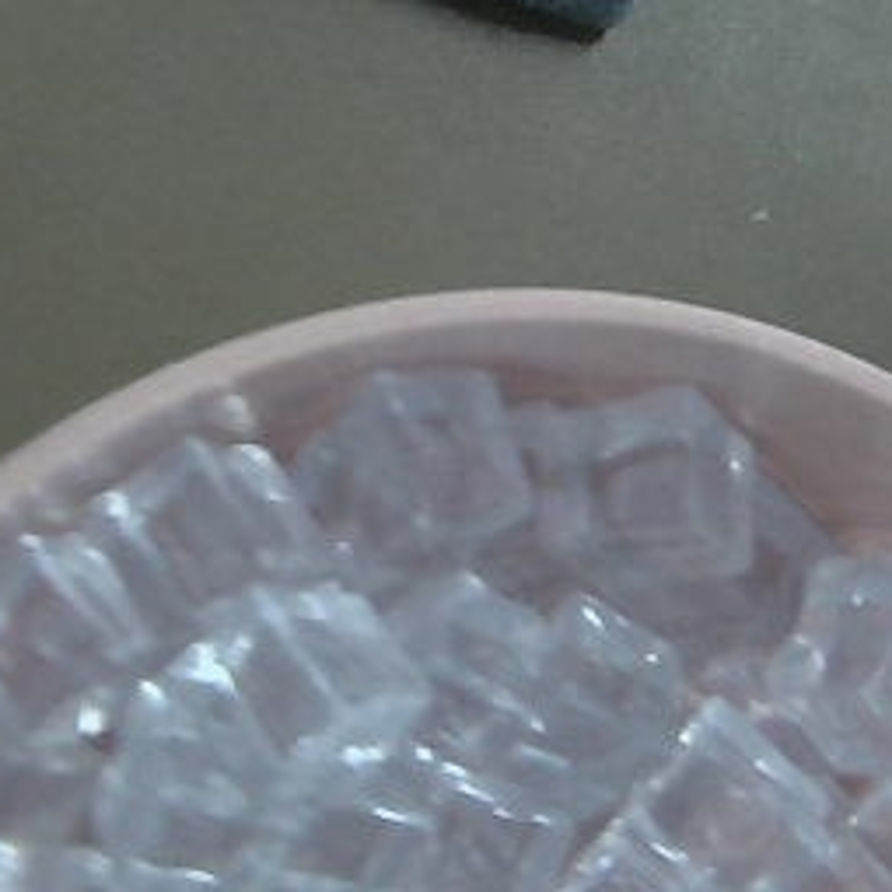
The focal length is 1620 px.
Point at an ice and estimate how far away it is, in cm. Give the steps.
Position in the image: (414, 480)
Edge pixels: (312, 503), (512, 439)
Size in the image = √((512 − 312)² + (503 − 439)²) = 210 px
Real size ≈ 2.8 cm
Depth = focal length × real size ÷ size in the image = 1620 × 2.8 ÷ 210 = 21.6 cm
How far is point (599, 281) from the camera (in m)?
0.290
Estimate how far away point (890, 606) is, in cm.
22.5
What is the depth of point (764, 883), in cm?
23.1
